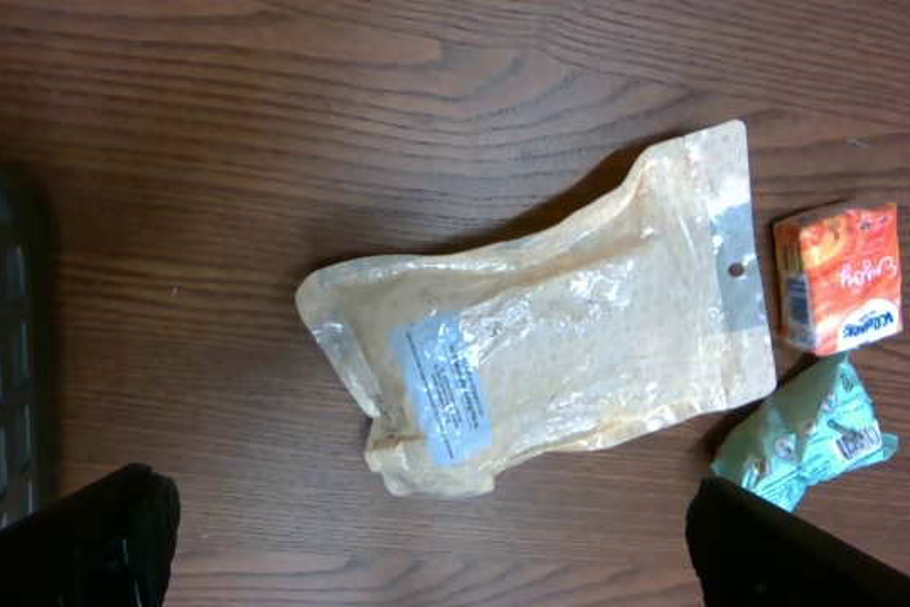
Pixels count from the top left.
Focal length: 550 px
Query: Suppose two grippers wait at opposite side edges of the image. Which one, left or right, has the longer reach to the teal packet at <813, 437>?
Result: left
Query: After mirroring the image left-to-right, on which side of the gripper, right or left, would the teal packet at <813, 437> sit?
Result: left
